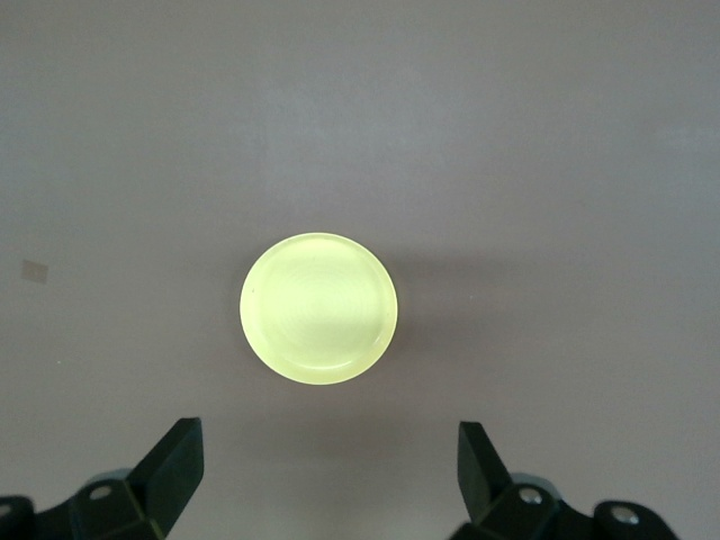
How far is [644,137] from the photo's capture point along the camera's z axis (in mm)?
495

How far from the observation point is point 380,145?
49.5cm

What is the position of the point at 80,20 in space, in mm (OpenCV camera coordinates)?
(-307, -273, 469)

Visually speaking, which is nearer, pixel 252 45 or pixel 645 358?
pixel 252 45

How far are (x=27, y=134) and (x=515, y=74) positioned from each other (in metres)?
0.56

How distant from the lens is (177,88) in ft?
1.58

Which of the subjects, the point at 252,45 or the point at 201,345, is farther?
the point at 201,345

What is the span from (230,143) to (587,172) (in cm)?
41.3

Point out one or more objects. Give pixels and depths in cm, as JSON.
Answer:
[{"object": "yellow plate", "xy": [318, 307], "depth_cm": 52.8}]

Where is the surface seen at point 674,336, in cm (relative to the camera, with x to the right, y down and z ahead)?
(39.0, 8.2, 54.0)

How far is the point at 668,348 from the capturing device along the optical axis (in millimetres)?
543

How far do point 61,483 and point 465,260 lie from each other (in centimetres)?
60.1

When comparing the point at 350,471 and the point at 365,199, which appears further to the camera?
the point at 350,471

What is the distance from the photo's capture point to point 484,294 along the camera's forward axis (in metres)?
0.53

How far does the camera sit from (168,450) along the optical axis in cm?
12.6

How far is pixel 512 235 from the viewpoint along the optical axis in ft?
1.69

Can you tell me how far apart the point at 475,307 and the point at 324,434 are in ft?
0.83

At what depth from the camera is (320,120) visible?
0.49 meters
